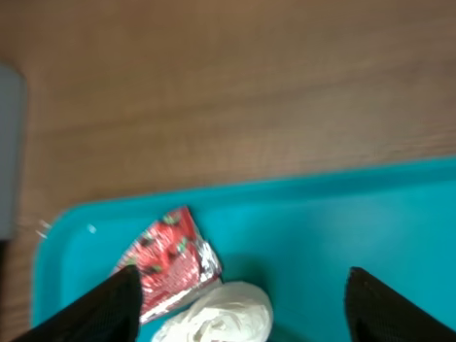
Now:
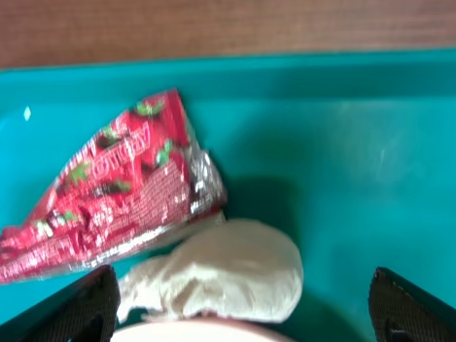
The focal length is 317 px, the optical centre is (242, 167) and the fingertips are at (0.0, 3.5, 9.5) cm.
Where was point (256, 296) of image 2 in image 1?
[242, 322]
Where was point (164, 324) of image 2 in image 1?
out of view
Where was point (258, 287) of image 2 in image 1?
[242, 315]
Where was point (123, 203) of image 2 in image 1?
[158, 279]
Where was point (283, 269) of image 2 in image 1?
[256, 304]
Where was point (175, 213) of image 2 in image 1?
[190, 281]
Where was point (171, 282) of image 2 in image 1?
[192, 322]
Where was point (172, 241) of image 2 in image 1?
[190, 301]
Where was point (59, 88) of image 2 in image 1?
[115, 212]
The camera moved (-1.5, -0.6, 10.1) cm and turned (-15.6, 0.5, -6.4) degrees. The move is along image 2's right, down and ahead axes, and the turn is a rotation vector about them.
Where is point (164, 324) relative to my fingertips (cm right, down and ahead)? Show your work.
Match in image 1: out of view, so can't triangulate
Estimated depth ≈ 13.2 cm
Right of the camera = (x - centre x) * depth / focal length = (164 - 242) * 13.2 / 317 = -3.2 cm
Down from the camera = (y - centre y) * depth / focal length = (324 - 167) * 13.2 / 317 = 6.5 cm
From the fingertips = (right, down, depth) - fingertips = (-3.2, 6.5, 13.2) - (0.0, 3.5, 9.5) = (-3.2, 3.0, 3.7) cm
Would the fingertips close on that exact spot? no
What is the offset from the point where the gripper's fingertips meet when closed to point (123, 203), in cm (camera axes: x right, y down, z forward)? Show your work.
Match in image 1: (158, 279)
Lens distortion: small
With the camera's turn undone = (158, 279) rotated by (15.6, -0.5, 6.4) degrees = (153, 179)
Parallax in x = 153 - 123 = 30 px
Pixels from centre = 153 - 242 = -89 px
Depth = (focal length * move right - pixels from centre * move ahead) / parallax = (317 * (-1.5) - (-89) * 10.1) / 30 = (-475.5 - (-898.9)) / 30 = 423.4 / 30 = 14.1 cm
Right of the camera = (x - centre x) * depth / focal length = (123 - 242) * 14.1 / 317 = -5.3 cm
Down from the camera = (y - centre y) * depth / focal length = (203 - 167) * 14.1 / 317 = 1.6 cm
From the fingertips = (right, down, depth) - fingertips = (-5.3, 1.6, 14.1) - (0.0, 3.5, 9.5) = (-5.3, -1.9, 4.6) cm
Would the fingertips close on that exact spot? no
